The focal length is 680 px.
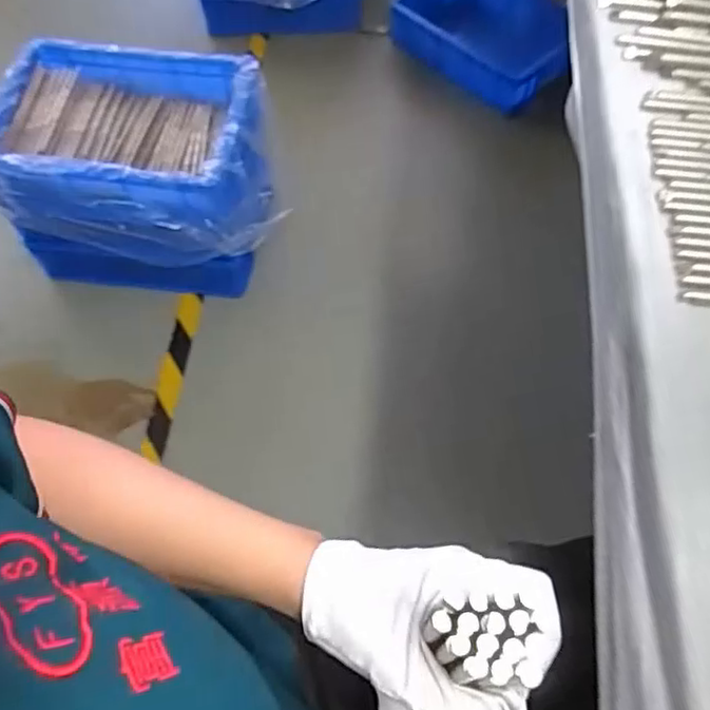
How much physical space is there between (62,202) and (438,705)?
1020 millimetres

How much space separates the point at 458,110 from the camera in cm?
154.0

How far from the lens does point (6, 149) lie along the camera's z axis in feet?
3.482

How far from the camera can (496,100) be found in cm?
149.0

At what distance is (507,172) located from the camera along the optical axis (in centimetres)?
155.9

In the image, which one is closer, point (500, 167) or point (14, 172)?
point (14, 172)

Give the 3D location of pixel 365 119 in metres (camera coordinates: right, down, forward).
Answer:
(0.027, -0.575, 1.639)

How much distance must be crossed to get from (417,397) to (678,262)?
2.418ft

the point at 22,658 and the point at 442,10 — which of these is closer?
the point at 22,658

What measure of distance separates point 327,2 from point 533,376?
1072 mm

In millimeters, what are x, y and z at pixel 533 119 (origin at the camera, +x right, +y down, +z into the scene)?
(398, -524, 1471)

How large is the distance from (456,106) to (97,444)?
1.370m

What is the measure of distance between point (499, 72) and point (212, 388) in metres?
0.915

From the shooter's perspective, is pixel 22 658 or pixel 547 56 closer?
pixel 22 658

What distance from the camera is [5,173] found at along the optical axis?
1060 millimetres

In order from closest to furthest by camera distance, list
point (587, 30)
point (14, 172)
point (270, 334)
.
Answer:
point (587, 30) < point (14, 172) < point (270, 334)

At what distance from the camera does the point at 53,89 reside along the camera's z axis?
1.168m

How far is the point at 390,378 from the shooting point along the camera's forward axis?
1146mm

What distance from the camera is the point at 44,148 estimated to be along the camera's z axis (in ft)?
3.645

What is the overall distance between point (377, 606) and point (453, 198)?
1.450 m

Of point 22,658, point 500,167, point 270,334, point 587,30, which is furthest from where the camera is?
point 500,167

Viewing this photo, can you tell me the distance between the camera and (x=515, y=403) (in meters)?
1.052

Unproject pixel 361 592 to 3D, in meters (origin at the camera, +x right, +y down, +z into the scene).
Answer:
(0.003, 0.112, 0.322)
